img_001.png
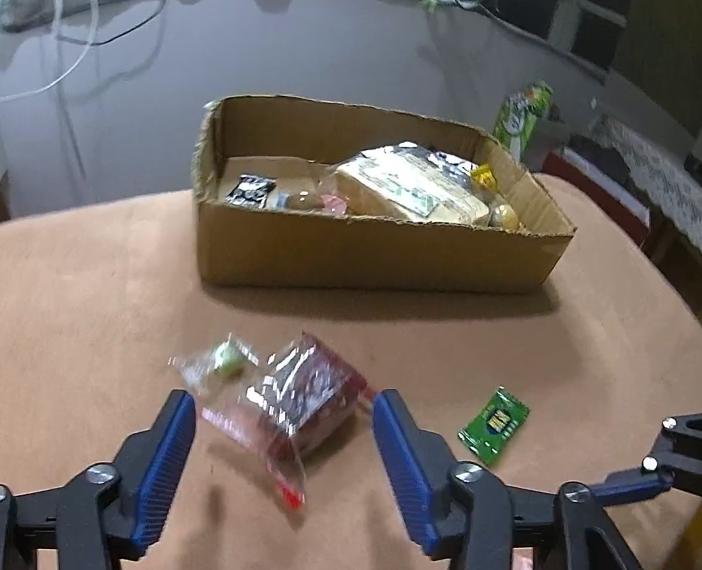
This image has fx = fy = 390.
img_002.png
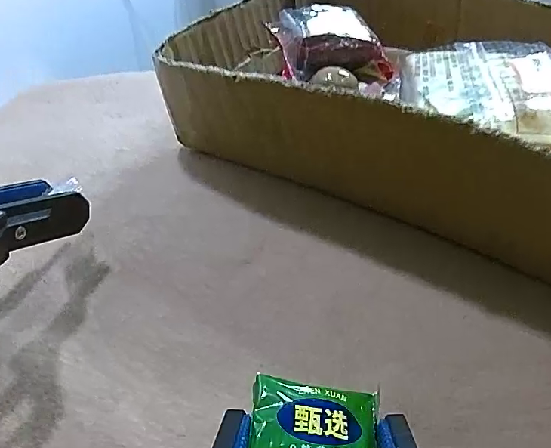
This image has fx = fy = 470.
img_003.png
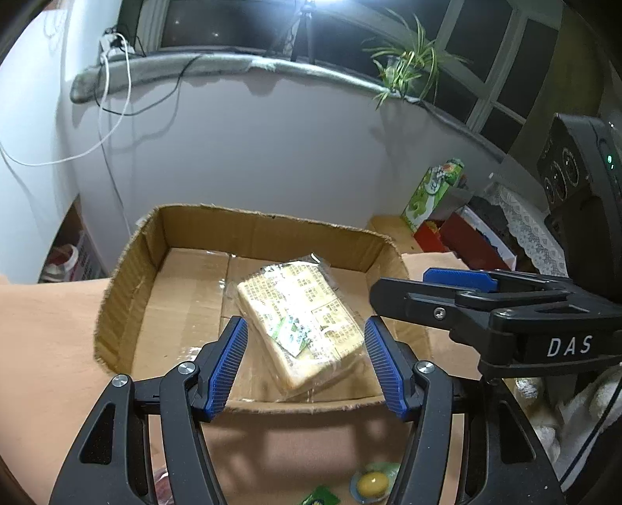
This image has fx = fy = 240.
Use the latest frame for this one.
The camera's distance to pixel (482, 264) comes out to sixty-seven centimetres.
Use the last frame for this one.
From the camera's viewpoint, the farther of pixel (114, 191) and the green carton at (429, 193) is the green carton at (429, 193).
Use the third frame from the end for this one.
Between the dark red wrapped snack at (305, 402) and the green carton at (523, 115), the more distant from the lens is the green carton.
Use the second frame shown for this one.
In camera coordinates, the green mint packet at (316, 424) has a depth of eleven centimetres.
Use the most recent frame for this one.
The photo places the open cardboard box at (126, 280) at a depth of sixteen centimetres.
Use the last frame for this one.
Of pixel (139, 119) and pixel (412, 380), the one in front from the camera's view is pixel (412, 380).
